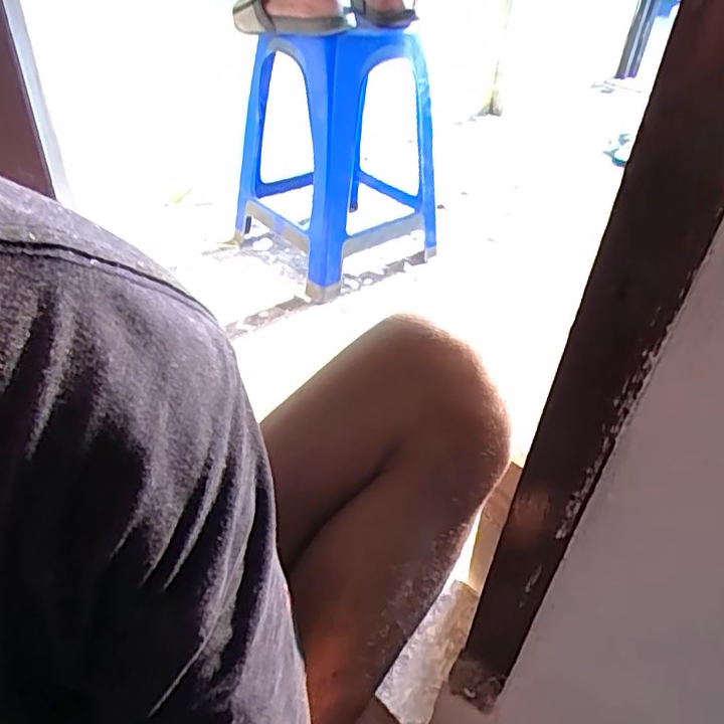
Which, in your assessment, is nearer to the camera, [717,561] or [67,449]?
[67,449]

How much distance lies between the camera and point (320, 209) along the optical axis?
3.877ft

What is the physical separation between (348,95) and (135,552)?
1.076 metres

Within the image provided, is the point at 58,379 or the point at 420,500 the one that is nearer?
the point at 58,379

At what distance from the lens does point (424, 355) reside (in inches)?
14.22

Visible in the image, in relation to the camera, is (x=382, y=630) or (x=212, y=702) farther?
(x=382, y=630)

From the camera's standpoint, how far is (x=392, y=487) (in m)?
0.369

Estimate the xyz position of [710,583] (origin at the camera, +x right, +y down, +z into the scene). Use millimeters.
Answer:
(119, 76, 206)

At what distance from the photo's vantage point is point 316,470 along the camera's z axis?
0.384m

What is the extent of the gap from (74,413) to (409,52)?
3.695ft

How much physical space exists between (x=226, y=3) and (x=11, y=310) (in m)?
1.230

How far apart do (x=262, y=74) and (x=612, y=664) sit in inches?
46.82

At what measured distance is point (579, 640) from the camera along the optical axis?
26.5 cm

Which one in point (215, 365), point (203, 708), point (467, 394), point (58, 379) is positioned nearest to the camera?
point (58, 379)

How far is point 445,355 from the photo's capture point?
0.357m

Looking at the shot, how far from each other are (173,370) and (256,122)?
114.5cm

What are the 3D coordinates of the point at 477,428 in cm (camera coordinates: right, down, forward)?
(6.9, 4.0, 36.1)

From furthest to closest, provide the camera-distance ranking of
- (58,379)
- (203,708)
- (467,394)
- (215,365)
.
(467,394), (203,708), (215,365), (58,379)

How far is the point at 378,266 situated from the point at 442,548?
3.549 ft

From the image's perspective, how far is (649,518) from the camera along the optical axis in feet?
0.689

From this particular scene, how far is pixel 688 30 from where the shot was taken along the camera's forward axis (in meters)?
0.162

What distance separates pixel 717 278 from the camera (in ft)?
0.527

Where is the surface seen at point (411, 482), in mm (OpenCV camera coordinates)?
(30, 73, 367)
